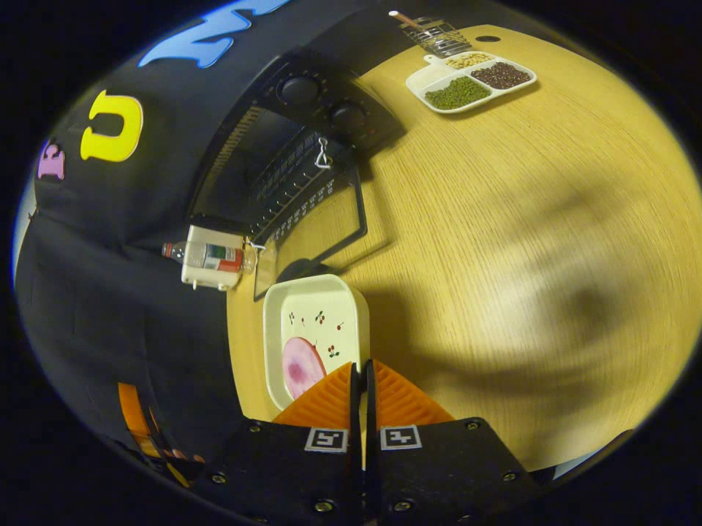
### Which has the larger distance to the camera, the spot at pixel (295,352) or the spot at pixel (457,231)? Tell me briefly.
Looks like the spot at pixel (295,352).

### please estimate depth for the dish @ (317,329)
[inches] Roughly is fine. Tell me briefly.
Somewhere near 8 inches.

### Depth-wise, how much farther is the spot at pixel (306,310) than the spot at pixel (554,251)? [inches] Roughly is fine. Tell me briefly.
Around 4 inches, I think.

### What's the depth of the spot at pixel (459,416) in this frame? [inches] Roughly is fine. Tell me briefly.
Close to 5 inches.

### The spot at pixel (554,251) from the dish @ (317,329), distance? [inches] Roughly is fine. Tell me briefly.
~8 inches

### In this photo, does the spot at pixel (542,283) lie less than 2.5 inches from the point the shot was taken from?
No.

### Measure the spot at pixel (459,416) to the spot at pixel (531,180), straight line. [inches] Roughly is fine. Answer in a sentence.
I get 9 inches.

